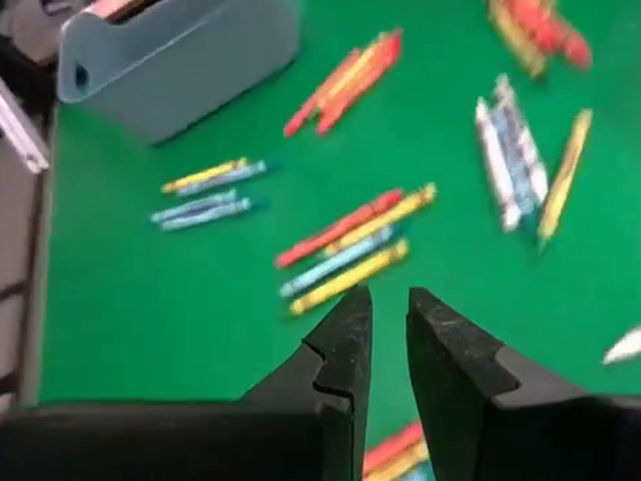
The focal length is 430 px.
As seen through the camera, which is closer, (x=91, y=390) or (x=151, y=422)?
(x=151, y=422)

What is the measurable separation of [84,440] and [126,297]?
340mm

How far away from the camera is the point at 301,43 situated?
396mm

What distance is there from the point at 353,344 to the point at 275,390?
1.8cm

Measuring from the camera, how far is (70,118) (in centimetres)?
52.1

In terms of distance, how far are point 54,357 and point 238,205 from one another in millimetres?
188

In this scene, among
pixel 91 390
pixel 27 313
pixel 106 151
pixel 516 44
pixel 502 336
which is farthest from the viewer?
pixel 106 151

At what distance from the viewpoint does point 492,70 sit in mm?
292

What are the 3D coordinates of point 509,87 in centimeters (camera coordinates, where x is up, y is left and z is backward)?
(10.2, -12.6, -27.9)

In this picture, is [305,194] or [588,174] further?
[305,194]

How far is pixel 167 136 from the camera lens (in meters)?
0.40

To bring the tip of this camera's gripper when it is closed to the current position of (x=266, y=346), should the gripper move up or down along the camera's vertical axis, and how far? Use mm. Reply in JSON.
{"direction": "down", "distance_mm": 48}

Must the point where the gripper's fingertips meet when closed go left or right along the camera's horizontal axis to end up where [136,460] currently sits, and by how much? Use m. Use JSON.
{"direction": "left", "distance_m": 0.034}

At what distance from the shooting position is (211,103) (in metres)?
0.38

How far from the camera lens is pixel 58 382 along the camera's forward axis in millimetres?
338

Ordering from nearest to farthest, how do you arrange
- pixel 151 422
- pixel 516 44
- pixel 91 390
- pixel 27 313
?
1. pixel 151 422
2. pixel 516 44
3. pixel 91 390
4. pixel 27 313

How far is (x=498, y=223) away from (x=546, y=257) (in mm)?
33

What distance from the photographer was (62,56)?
38.7cm

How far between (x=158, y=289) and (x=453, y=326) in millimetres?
295

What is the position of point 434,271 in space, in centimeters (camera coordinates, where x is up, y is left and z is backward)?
(-1.8, -6.6, -24.7)

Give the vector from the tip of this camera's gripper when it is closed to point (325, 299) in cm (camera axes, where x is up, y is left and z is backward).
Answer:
(-1.9, 1.6, -15.9)

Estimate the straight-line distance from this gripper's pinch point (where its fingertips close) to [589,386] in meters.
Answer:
0.14

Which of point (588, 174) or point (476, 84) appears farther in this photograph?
point (476, 84)

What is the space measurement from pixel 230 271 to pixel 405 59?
0.21 metres

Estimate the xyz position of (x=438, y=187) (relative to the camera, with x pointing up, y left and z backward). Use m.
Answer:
(0.033, -0.075, -0.270)

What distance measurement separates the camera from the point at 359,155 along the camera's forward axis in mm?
309

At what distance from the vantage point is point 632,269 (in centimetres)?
20.3
